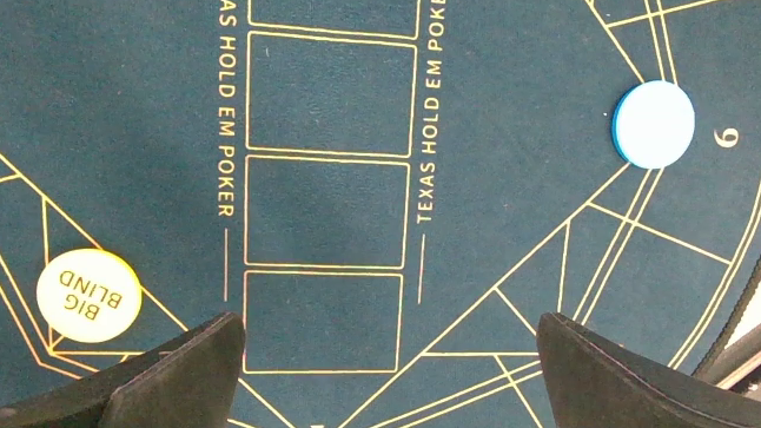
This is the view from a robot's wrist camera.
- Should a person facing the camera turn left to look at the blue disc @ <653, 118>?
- Yes.
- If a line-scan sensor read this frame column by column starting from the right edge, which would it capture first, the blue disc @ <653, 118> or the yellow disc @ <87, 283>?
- The blue disc.
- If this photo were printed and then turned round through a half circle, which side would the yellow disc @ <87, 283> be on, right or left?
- Right.
